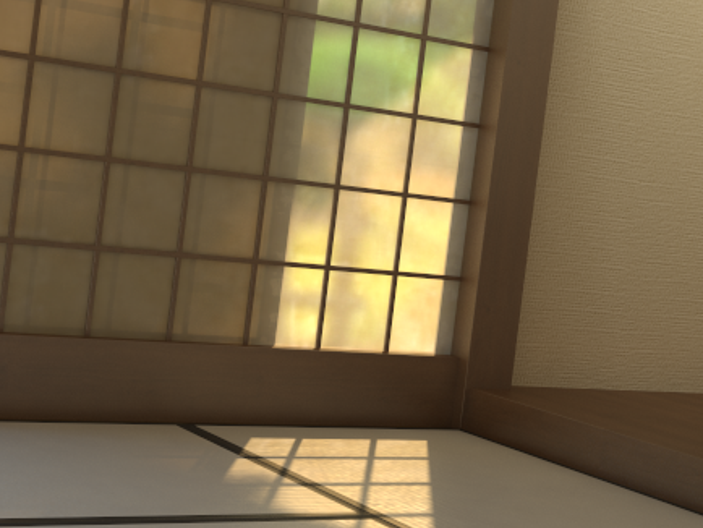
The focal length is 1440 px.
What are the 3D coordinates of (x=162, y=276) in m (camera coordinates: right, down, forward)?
(-0.54, 0.03, 4.12)

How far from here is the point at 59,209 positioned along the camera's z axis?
393 cm

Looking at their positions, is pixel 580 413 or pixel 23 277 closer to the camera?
pixel 23 277

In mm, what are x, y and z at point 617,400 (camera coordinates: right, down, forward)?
(876, 449, 4802)

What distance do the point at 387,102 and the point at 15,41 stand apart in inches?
48.0

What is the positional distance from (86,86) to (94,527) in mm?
1506

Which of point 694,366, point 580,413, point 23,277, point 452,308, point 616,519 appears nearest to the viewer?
point 616,519

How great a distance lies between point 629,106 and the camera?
4993mm

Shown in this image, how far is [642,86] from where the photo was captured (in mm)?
5015

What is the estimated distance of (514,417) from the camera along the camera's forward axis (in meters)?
4.46

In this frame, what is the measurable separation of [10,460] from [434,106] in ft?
6.22

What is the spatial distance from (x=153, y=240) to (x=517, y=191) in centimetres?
126

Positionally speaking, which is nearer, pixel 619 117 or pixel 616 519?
pixel 616 519

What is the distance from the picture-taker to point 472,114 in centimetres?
465

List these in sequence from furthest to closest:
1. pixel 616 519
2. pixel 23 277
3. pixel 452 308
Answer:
pixel 452 308, pixel 23 277, pixel 616 519

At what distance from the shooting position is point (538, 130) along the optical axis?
4.69 m

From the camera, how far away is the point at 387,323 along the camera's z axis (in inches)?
180

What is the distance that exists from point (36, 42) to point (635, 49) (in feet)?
7.11

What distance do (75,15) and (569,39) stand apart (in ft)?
5.74

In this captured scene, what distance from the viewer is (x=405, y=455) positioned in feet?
13.2

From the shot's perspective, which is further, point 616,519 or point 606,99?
point 606,99

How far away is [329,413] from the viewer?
4429mm

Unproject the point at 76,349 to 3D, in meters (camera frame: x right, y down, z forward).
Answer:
(-0.76, 0.23, 3.95)
